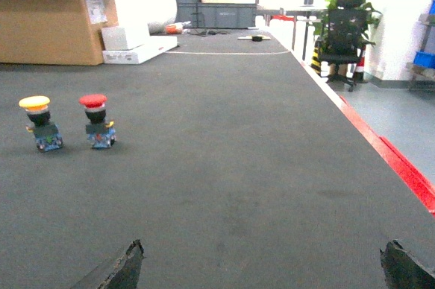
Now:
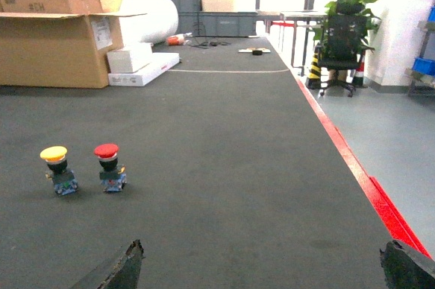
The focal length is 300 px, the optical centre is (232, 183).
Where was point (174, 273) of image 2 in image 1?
[164, 219]
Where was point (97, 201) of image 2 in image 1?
[83, 156]
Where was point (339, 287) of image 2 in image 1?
[353, 232]
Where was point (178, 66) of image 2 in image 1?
[176, 49]
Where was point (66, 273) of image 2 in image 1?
[41, 220]
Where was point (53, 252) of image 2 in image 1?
[29, 201]
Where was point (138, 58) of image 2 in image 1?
[134, 37]
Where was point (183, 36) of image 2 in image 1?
[182, 24]
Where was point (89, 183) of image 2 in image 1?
[75, 141]
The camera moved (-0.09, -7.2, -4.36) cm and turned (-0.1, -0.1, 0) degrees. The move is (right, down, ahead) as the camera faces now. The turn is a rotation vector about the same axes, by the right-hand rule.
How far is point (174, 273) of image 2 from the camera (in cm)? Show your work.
In image 1: (164, 219)
Lens distortion: small
Without the rotation = (164, 219) rotated by (0.1, 0.1, 0) degrees = (165, 218)
Disparity in y = 218 - 273 = -55 px
Pixels from centre = 218 - 183 = 35 px
Depth = (focal length * move down - pixels from centre * move ahead) / disparity = (300 * (-7.2) - 35 * (-4.36)) / (-55) = (-2160 - (-152.6)) / (-55) = -2007.4 / (-55) = 36.5 cm
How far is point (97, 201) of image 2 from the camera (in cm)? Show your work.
In image 1: (83, 156)
Lens distortion: small
Without the rotation = (83, 156) rotated by (0.1, 0.1, 0) degrees = (84, 155)
Disparity in y = 155 - 201 = -46 px
Pixels from centre = 155 - 183 = -28 px
Depth = (focal length * move down - pixels from centre * move ahead) / disparity = (300 * (-7.2) - (-28) * (-4.36)) / (-46) = (-2160 - 122.08) / (-46) = -2282.08 / (-46) = 49.6 cm
